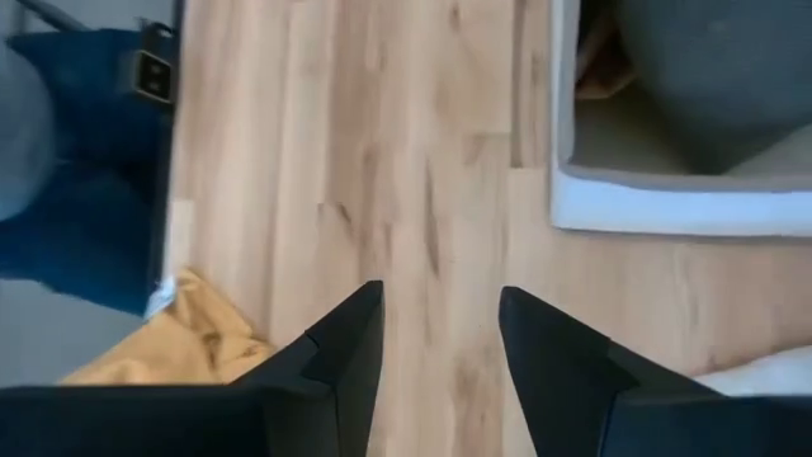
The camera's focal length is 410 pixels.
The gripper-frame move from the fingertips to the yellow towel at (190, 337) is 20.9 centimetres to the left, 16.6 centimetres down and 21.8 centimetres forward.
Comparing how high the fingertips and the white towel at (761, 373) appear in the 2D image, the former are higher.
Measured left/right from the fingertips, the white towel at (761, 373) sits 23.0 centimetres to the right.
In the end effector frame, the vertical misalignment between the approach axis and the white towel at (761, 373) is 13.2 centimetres down.
